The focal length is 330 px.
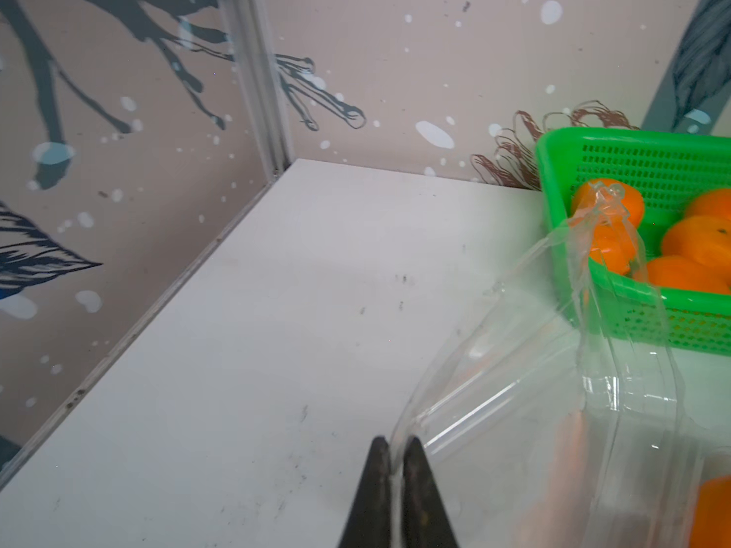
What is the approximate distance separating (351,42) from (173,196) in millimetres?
309

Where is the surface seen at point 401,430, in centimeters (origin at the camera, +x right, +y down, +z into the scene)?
(2.9, 11.3, 25.8)

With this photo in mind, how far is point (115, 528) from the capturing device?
23.9 cm

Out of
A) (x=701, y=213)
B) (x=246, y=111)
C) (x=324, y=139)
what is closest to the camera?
(x=701, y=213)

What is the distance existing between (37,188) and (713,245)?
24.35 inches

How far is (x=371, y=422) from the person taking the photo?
0.268 m

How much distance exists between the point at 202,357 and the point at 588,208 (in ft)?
1.428

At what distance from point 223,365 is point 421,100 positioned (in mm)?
418

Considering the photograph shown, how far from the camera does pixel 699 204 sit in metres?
0.351

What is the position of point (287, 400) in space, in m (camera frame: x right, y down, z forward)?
(-0.064, 0.099, 0.287)

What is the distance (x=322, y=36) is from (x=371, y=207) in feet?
0.780

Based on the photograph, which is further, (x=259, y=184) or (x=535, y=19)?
(x=259, y=184)

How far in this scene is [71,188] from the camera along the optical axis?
0.328 meters

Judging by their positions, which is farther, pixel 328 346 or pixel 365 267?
pixel 365 267

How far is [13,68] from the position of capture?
275 millimetres

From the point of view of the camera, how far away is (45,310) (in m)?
0.327

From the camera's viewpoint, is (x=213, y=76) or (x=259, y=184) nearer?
(x=213, y=76)

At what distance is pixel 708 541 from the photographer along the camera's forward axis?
0.560ft

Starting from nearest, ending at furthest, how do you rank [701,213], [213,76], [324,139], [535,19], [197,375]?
[197,375]
[701,213]
[535,19]
[213,76]
[324,139]

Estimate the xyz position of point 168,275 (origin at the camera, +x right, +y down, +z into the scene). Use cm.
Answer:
(-24.9, 0.2, 44.6)

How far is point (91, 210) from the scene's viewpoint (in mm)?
347

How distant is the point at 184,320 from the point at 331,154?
354mm

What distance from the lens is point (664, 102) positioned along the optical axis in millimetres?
392
